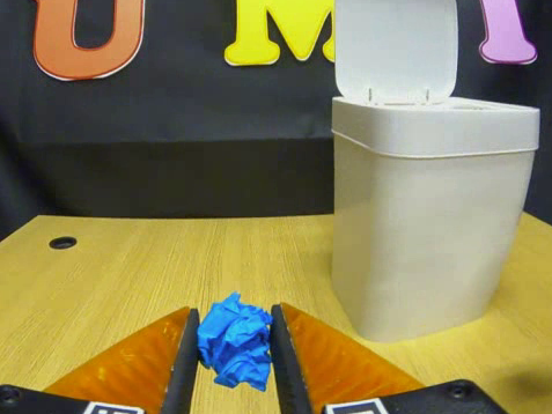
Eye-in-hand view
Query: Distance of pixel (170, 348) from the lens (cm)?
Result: I'd estimate 12.1 centimeters.
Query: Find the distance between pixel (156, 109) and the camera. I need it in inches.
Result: It's roughly 26.1 inches from the lens.
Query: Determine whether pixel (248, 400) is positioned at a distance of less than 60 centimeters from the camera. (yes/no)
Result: yes
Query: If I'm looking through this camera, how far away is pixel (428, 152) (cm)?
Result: Pixel (428, 152) sits about 28.4 centimeters away.
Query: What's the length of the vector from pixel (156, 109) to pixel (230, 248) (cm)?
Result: Approximately 33.3 centimeters.
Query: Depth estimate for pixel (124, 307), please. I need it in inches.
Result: Roughly 16.9 inches.
